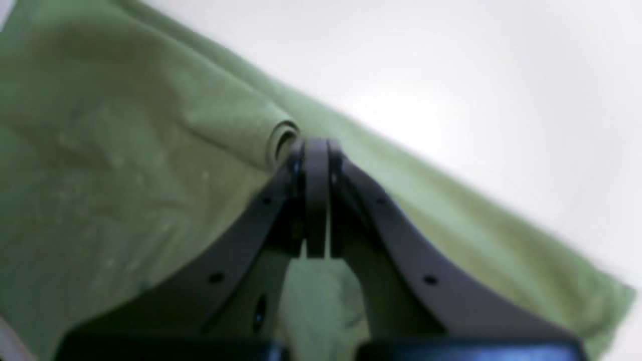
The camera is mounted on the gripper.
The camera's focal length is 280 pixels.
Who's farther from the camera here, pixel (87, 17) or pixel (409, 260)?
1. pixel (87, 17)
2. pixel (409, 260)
1. pixel (87, 17)
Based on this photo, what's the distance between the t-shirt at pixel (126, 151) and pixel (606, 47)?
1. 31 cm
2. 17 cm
1. 31 cm
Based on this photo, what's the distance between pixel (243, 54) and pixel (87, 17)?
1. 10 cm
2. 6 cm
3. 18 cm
1. 10 cm
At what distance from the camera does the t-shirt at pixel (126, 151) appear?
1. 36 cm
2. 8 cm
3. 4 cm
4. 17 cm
4. 17 cm
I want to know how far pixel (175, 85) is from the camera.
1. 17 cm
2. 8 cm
1. 17 cm
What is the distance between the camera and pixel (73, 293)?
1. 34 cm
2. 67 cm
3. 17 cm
3. 17 cm
